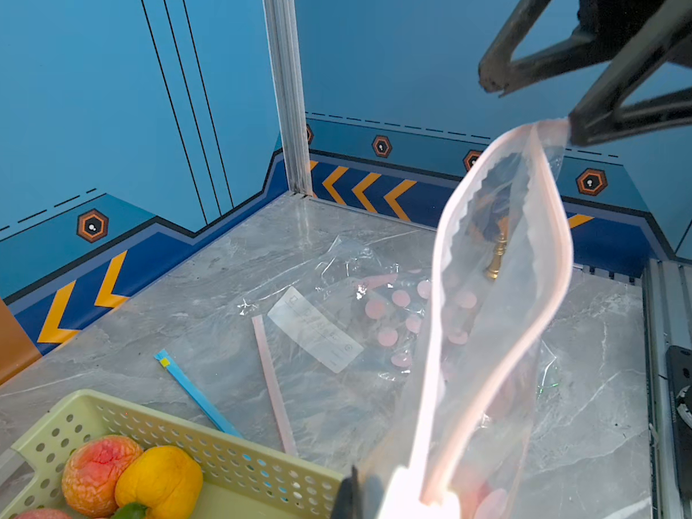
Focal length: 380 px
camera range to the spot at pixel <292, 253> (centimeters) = 70
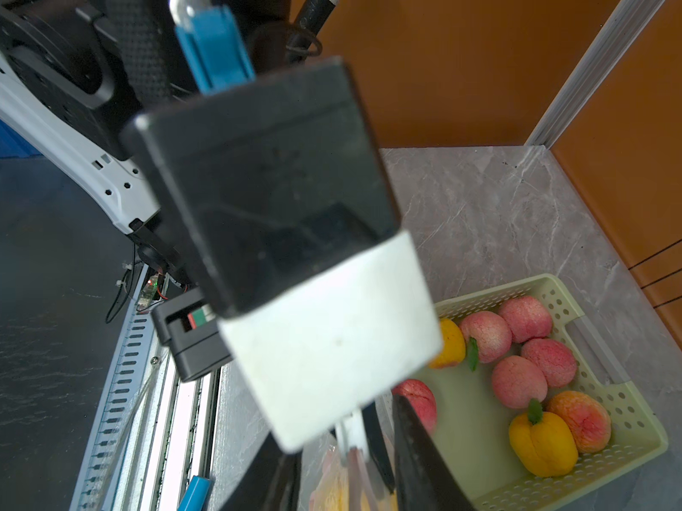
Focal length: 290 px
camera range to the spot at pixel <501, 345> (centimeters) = 37
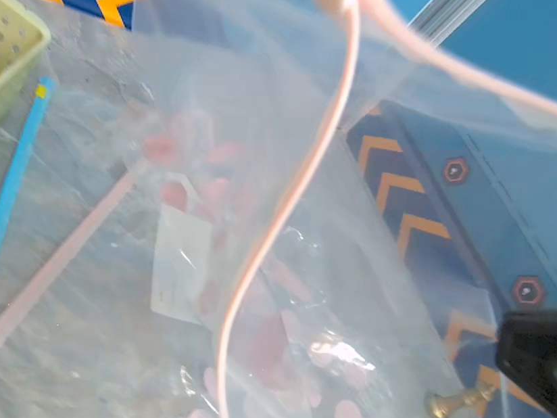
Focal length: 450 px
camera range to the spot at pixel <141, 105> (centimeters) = 51
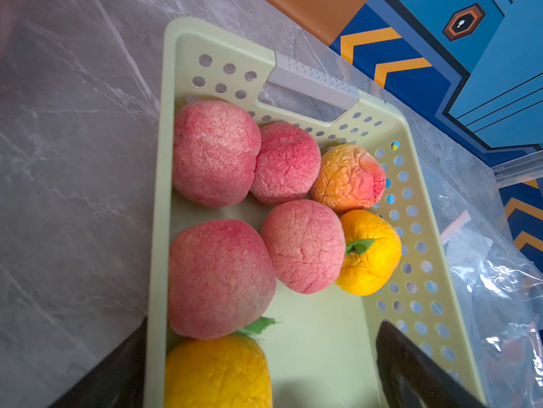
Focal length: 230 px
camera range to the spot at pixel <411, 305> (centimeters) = 20
